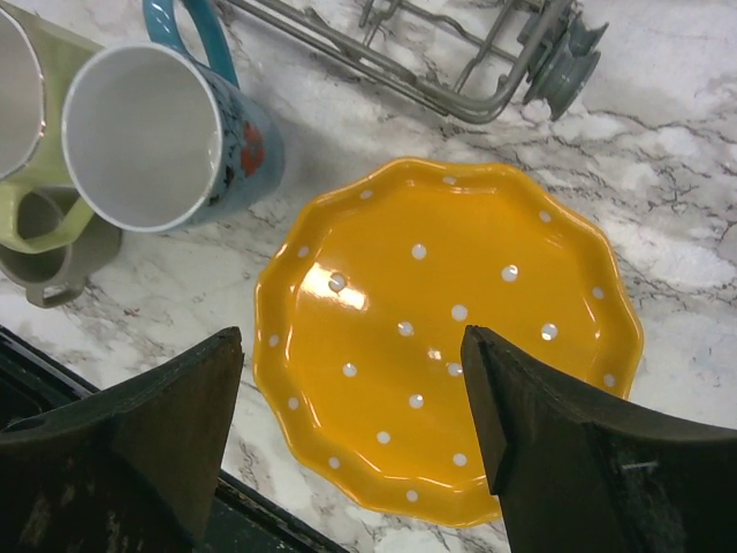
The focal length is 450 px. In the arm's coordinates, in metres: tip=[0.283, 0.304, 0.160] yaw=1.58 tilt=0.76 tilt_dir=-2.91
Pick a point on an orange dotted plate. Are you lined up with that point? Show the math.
Orange dotted plate: at (412, 254)
Going straight down, the gripper lands at: (399, 292)
Error right in the picture: about 0.007 m
Error up in the picture: about 0.021 m
Picture right, in the arm's axes = (cos(yaw), sin(yaw)) = (cos(1.58), sin(1.58)) = (-0.009, 1.000)
Picture up, in the arm's axes = (-sin(yaw), cos(yaw)) = (-1.000, -0.009)
Move = error right * picture right + error up * picture up = 0.007 * (-0.009, 1.000) + 0.021 * (-1.000, -0.009) = (-0.021, 0.007) m
New position = tip + move = (0.283, 0.304) + (-0.021, 0.007) = (0.262, 0.311) m
Distance to move = sqrt((-0.021)^2 + 0.007^2) = 0.022 m
Lined up (within 0.02 m)? 0.022 >= 0.02, so no
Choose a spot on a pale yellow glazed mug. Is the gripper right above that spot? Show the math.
Pale yellow glazed mug: at (42, 57)
Going straight down, the gripper lands at: (399, 292)
Error right in the picture: about -0.145 m
Error up in the picture: about 0.111 m
Picture right, in the arm's axes = (cos(yaw), sin(yaw)) = (cos(1.58), sin(1.58)) = (-0.009, 1.000)
Picture up, in the arm's axes = (-sin(yaw), cos(yaw)) = (-1.000, -0.009)
Move = error right * picture right + error up * picture up = -0.145 * (-0.009, 1.000) + 0.111 * (-1.000, -0.009) = (-0.110, -0.146) m
New position = tip + move = (0.283, 0.304) + (-0.110, -0.146) = (0.173, 0.158) m
Distance to move = sqrt((-0.110)^2 + (-0.146)^2) = 0.183 m
Lined up (within 0.02 m)? 0.183 >= 0.02, so no
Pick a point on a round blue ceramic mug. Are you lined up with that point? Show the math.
Round blue ceramic mug: at (169, 150)
Going straight down, the gripper lands at: (399, 292)
Error right in the picture: about -0.125 m
Error up in the picture: about 0.079 m
Picture right, in the arm's axes = (cos(yaw), sin(yaw)) = (cos(1.58), sin(1.58)) = (-0.009, 1.000)
Picture up, in the arm's axes = (-sin(yaw), cos(yaw)) = (-1.000, -0.009)
Move = error right * picture right + error up * picture up = -0.125 * (-0.009, 1.000) + 0.079 * (-1.000, -0.009) = (-0.078, -0.126) m
New position = tip + move = (0.283, 0.304) + (-0.078, -0.126) = (0.205, 0.178) m
Distance to move = sqrt((-0.078)^2 + (-0.126)^2) = 0.148 m
Lined up (within 0.02 m)? 0.148 >= 0.02, so no
